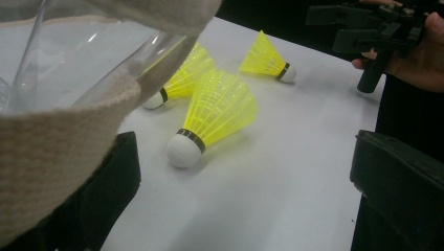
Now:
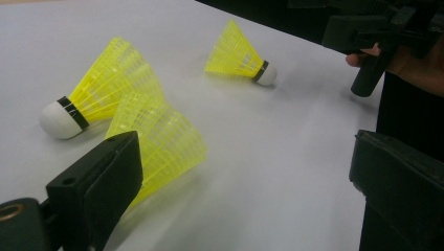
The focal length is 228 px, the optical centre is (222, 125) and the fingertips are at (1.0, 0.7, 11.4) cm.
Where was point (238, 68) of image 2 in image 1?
[266, 68]
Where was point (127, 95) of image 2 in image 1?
[207, 73]
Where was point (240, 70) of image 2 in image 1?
[267, 70]
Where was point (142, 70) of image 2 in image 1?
[207, 61]
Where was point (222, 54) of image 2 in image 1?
[255, 57]
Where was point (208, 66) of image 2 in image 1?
[243, 66]
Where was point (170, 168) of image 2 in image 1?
[236, 119]
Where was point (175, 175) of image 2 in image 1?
[238, 126]
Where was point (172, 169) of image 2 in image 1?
[237, 121]
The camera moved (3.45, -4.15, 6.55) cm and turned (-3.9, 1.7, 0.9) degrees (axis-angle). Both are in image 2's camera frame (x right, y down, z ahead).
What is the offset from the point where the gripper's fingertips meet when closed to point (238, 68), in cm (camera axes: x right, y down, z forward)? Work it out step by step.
Same point in image 1: (266, 68)
Lens distortion: small
Corrected for the turn = (266, 68) rotated by (3.9, -1.7, -0.9) degrees = (259, 51)
Disparity in x = 259 - 238 = 21 px
Pixels from centre = 259 - 222 = 37 px
Depth = (focal length * move right - pixels from centre * move ahead) / disparity = (228 * 3.45 - 37 * 6.55) / 21 = (786.6 - 242.35) / 21 = 544.25 / 21 = 25.9 cm
Right of the camera = (x - centre x) * depth / focal length = (238 - 222) * 25.9 / 228 = 1.8 cm
Down from the camera = (y - centre y) * depth / focal length = (68 - 125) * 25.9 / 228 = -6.5 cm
From the fingertips = (right, down, depth) - fingertips = (1.8, -6.5, 25.9) - (1.0, 0.7, 11.4) = (0.8, -7.2, 14.5) cm
Between the fingers? no
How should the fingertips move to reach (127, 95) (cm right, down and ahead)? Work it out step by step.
Same point in image 1: (207, 73)
Lens distortion: small
Corrected for the turn = (207, 73) rotated by (3.9, -1.7, -0.9) degrees = (199, 57)
Disparity in x = 199 - 127 = 72 px
Pixels from centre = 199 - 222 = -23 px
Depth = (focal length * move right - pixels from centre * move ahead) / disparity = (228 * 3.45 - (-23) * 6.55) / 72 = (786.6 - (-150.65)) / 72 = 937.25 / 72 = 13.0 cm
Right of the camera = (x - centre x) * depth / focal length = (127 - 222) * 13.0 / 228 = -5.4 cm
Down from the camera = (y - centre y) * depth / focal length = (95 - 125) * 13.0 / 228 = -1.7 cm
From the fingertips = (right, down, depth) - fingertips = (-5.4, -1.7, 13.0) - (1.0, 0.7, 11.4) = (-6.4, -2.4, 1.6) cm
Between the fingers? no
